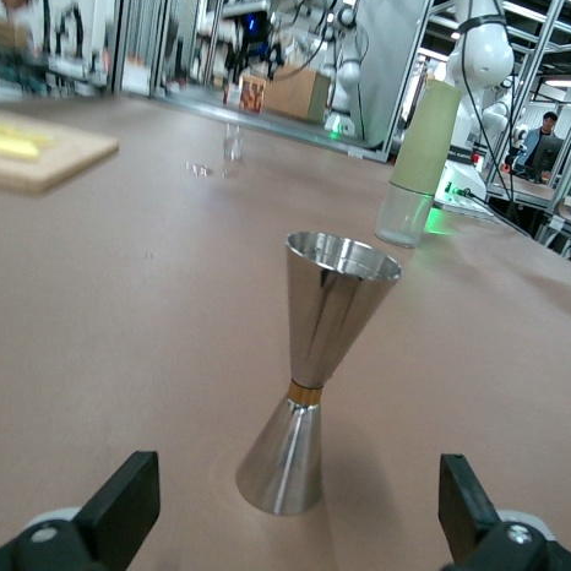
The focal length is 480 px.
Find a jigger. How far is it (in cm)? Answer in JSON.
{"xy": [342, 277], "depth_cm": 17.2}
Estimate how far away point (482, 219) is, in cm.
120.3
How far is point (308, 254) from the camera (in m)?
0.195
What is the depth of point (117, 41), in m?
1.601
